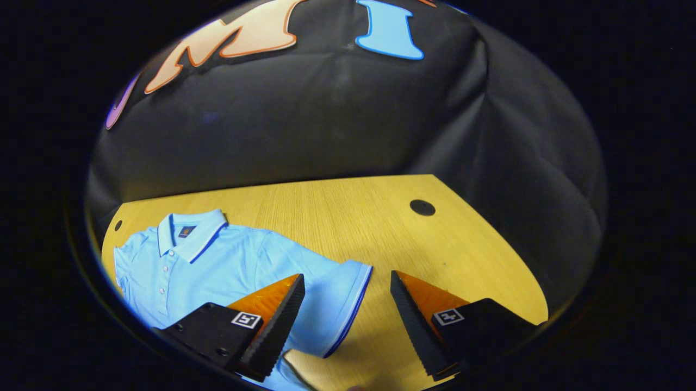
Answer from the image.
The camera is separated from the black cloth wall at (326,119) by 0.300 m.
Seen from the camera, point (378,98) lies at a depth of 0.300 m.
The camera sees point (329,139) at a depth of 0.332 m.
Judging by eye, point (449,283) is 0.177 m from the camera.
As the crow flies, the black cloth wall at (326,119) to point (412,145) is 0.238 m.
Seen from the camera, point (412,145) lies at a depth of 0.412 m.
Seen from the camera, point (315,96) lies at a depth of 0.264 m.
The z-distance from the camera to point (426,139) is 0.418 m.
